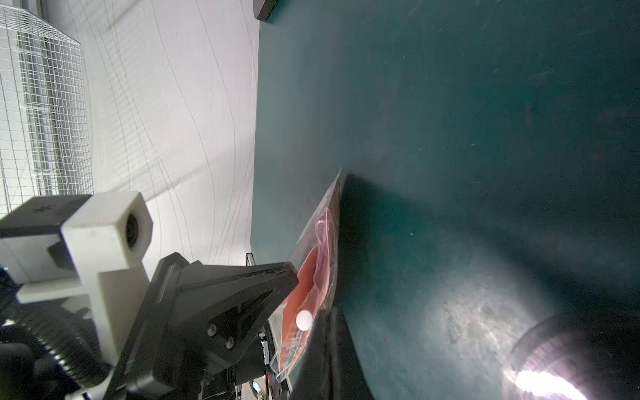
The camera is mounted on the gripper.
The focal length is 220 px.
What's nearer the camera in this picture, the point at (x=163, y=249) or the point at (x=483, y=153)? The point at (x=483, y=153)
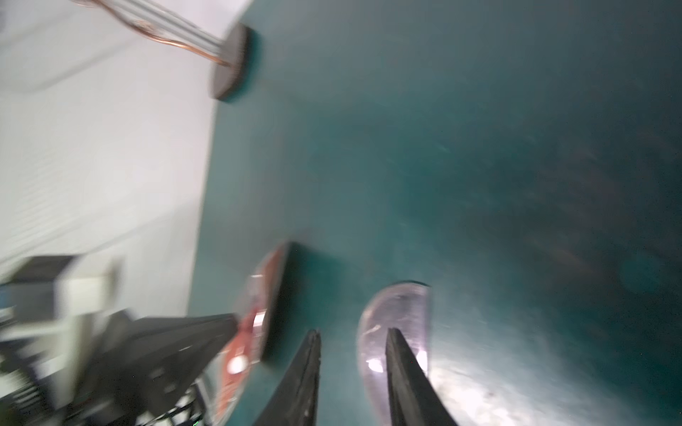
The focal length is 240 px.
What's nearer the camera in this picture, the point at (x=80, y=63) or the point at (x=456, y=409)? The point at (x=456, y=409)
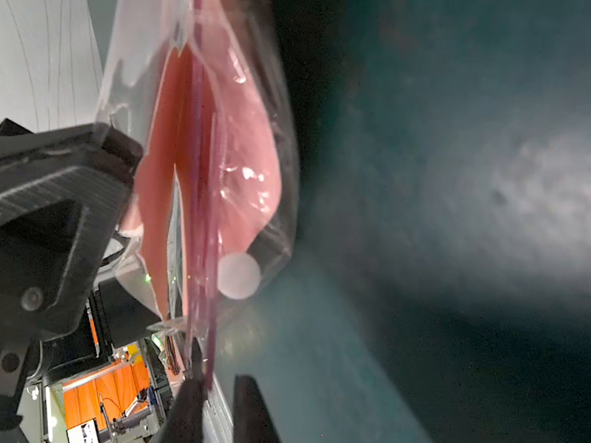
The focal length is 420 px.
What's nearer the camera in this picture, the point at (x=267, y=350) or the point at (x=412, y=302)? The point at (x=412, y=302)
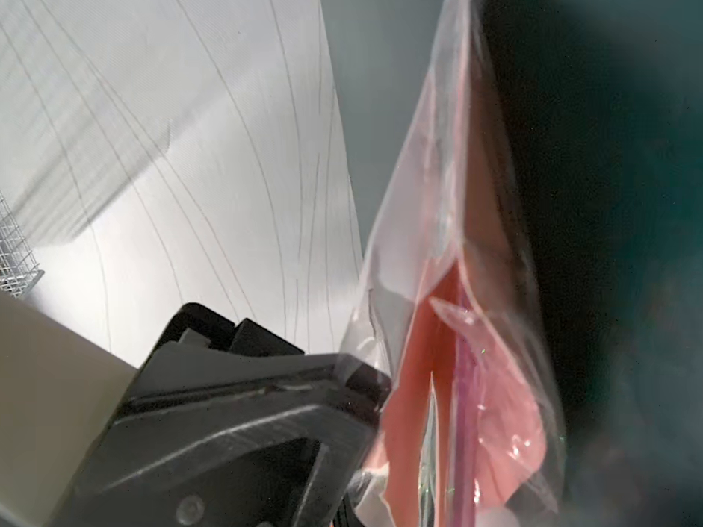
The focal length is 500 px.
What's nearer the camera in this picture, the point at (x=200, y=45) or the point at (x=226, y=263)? The point at (x=200, y=45)
